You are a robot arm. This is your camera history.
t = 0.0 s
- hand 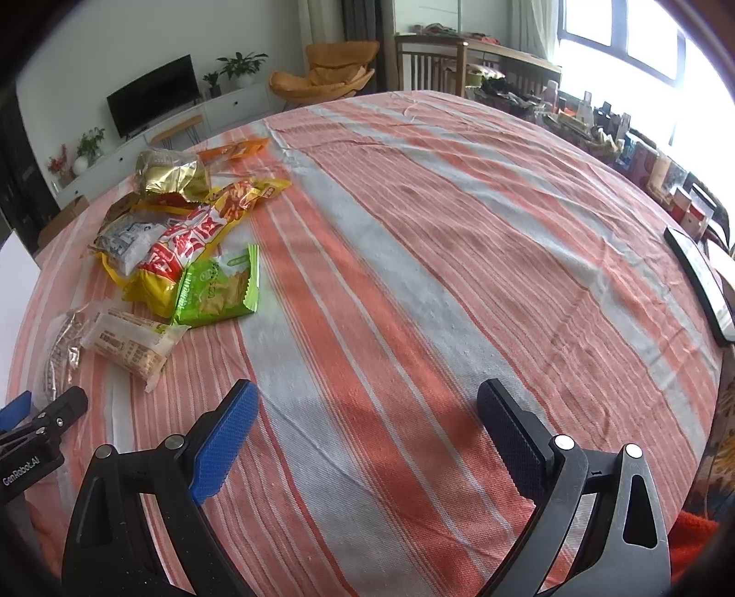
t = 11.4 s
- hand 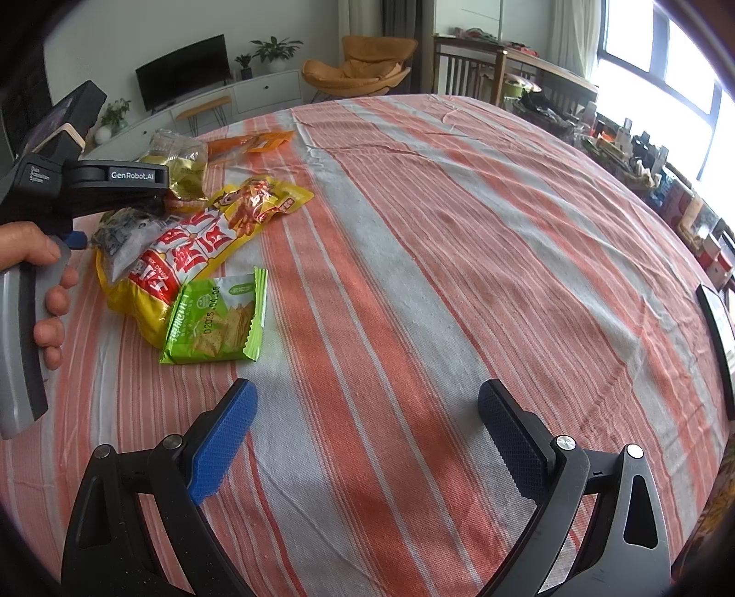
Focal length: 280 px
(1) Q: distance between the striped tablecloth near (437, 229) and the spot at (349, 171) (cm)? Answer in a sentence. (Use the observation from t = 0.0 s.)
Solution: The actual distance between the striped tablecloth near (437, 229) and the spot at (349, 171) is close to 11.3 cm.
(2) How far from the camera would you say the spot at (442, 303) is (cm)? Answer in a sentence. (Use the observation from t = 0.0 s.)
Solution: Seen from the camera, the spot at (442, 303) lies at a depth of 14.3 cm.
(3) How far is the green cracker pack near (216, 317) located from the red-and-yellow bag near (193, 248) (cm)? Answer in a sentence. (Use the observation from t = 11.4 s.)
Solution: The segment joining the green cracker pack near (216, 317) and the red-and-yellow bag near (193, 248) has a length of 5.7 cm.
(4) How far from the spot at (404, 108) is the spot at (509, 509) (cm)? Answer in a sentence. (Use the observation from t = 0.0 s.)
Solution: Going straight from the spot at (509, 509) to the spot at (404, 108) covers 51.6 cm.
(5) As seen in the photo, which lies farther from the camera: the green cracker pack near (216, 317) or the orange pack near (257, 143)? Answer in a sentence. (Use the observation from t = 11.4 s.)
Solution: Of the green cracker pack near (216, 317) and the orange pack near (257, 143), the one farther from the camera is the orange pack.
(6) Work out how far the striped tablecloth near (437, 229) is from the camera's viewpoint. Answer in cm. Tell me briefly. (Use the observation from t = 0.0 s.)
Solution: The striped tablecloth near (437, 229) sits 18.0 cm from the camera.
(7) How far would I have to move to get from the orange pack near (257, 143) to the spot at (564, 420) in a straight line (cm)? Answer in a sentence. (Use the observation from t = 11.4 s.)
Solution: The real-world distance between the orange pack near (257, 143) and the spot at (564, 420) is approximately 36.7 cm.
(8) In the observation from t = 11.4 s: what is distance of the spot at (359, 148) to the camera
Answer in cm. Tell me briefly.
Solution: The depth at the spot at (359, 148) is 26.1 cm.
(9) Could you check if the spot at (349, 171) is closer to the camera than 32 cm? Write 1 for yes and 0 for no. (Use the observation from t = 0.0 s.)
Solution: 1
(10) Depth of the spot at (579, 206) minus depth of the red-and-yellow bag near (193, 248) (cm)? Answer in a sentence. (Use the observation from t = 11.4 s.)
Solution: The depth of the spot at (579, 206) minus the depth of the red-and-yellow bag near (193, 248) comes out to 5.7 cm.
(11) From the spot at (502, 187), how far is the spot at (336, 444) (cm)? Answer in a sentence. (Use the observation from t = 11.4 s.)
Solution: The spot at (502, 187) and the spot at (336, 444) are 23.8 cm apart.
